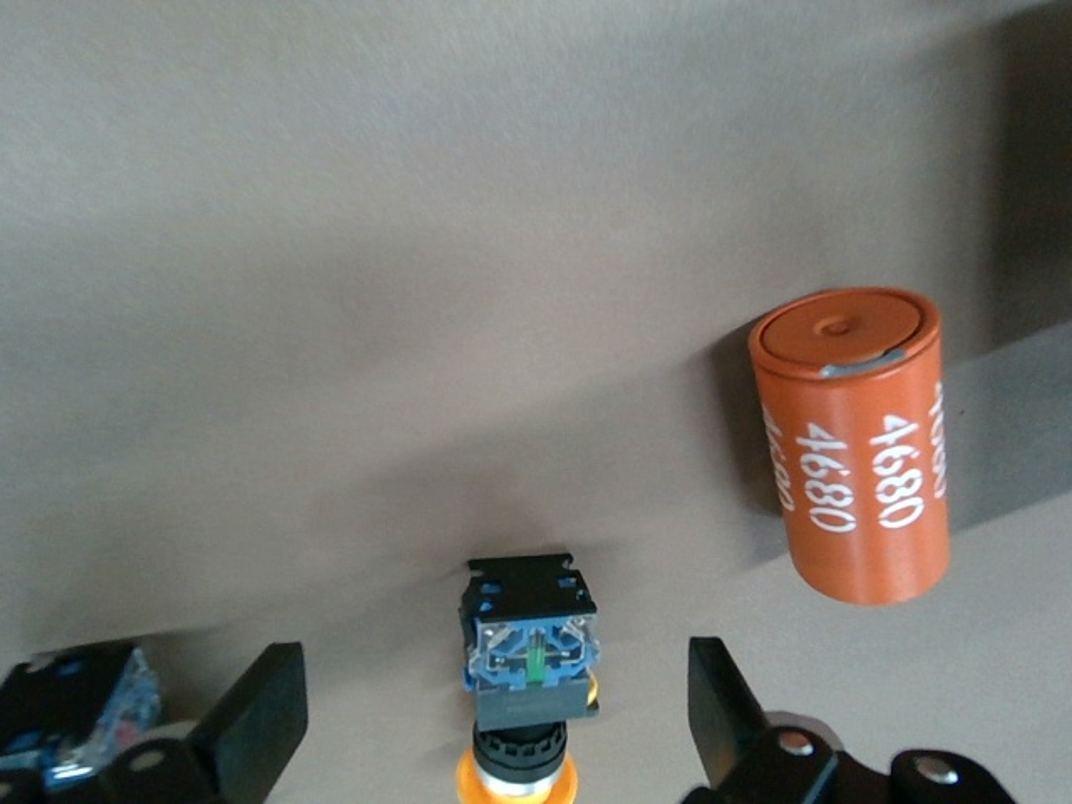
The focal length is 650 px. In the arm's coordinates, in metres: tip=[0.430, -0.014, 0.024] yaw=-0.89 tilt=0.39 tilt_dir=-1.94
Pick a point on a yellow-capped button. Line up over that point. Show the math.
Yellow-capped button: at (530, 654)
Spot straight below the gripper: (494, 628)
Offset right in the picture ≈ 0.009 m
Offset up in the picture ≈ -0.009 m
Picture right, in the arm's axes = (cos(yaw), sin(yaw)) = (cos(-0.89), sin(-0.89)) = (0.629, -0.777)
Picture up, in the arm's axes = (-sin(yaw), cos(yaw)) = (0.777, 0.629)
Move = offset right * picture right + offset up * picture up = 0.009 * (0.629, -0.777) + (-0.009) * (0.777, 0.629) = (-0.001, -0.013) m
Goal = tip + move = (0.430, -0.014) + (-0.001, -0.013) = (0.429, -0.027) m
Length of the move = sqrt((-0.001)^2 + (-0.013)^2) = 0.013 m
Already lined up (within 0.02 m)? 0.013 < 0.02, so yes
